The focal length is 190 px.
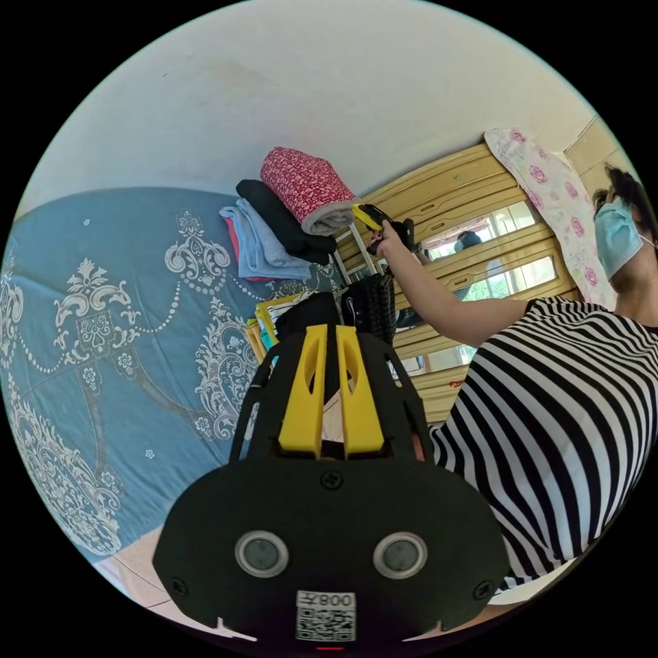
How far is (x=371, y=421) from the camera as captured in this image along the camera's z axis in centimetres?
6.9

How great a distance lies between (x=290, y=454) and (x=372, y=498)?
0.033 m

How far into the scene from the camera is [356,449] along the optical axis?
62 mm

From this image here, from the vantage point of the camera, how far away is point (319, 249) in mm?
595

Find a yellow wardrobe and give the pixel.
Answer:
(445,199)

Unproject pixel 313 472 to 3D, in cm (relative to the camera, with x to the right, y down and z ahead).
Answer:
(-0.6, 4.1, 4.8)

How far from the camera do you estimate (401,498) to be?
0.041 m

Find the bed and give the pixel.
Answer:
(103, 274)

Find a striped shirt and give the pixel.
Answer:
(562,425)

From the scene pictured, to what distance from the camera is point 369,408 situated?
0.074m

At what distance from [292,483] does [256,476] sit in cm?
1.1

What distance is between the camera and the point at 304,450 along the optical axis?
6.1 cm

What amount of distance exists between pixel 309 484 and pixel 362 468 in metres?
0.016

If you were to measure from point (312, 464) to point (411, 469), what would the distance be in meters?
0.031

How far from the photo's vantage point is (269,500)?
40 millimetres

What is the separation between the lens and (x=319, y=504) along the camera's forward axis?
0.133ft

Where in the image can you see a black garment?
(281, 219)

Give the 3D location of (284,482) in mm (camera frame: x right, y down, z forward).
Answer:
(-14, 43, 45)

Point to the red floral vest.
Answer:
[301,181]
